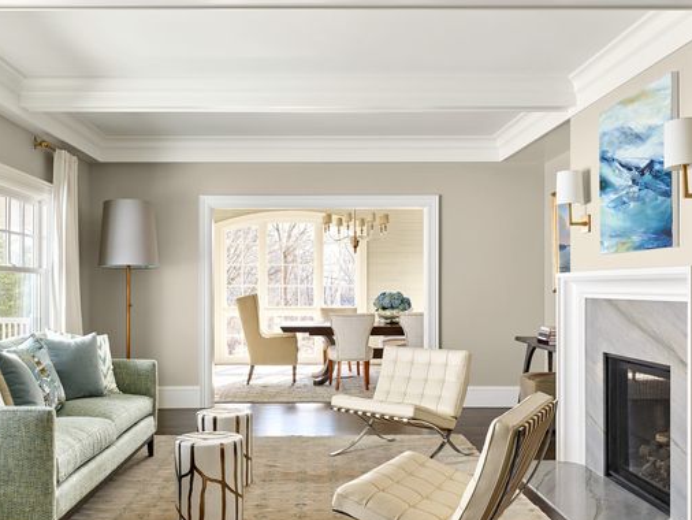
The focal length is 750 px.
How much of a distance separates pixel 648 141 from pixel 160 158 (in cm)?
431

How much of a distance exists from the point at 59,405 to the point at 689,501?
3241mm

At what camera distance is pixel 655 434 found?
401 centimetres

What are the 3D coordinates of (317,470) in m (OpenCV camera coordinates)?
(-0.18, 1.30, 4.62)

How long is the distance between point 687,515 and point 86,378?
334cm

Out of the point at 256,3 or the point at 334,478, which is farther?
the point at 334,478

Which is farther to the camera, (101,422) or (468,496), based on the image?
(101,422)

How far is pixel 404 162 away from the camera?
22.7ft

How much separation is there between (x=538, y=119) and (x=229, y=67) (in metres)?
2.42

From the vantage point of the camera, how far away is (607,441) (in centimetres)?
444

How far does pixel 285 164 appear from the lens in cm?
697

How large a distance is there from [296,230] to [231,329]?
5.61ft

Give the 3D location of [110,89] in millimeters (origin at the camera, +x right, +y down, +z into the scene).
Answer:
(-1550, -1119, 4836)

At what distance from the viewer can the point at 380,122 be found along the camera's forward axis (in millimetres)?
6144

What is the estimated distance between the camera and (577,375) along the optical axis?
15.5ft

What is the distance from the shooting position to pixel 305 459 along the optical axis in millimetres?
4905

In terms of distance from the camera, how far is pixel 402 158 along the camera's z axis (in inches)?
271

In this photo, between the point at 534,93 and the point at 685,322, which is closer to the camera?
the point at 685,322

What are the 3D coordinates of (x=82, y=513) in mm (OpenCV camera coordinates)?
(-1335, 1286, 3721)

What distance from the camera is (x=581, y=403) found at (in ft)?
15.3

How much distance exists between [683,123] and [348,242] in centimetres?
767

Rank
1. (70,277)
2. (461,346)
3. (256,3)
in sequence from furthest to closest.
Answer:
(461,346)
(70,277)
(256,3)

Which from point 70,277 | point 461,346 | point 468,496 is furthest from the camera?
point 461,346
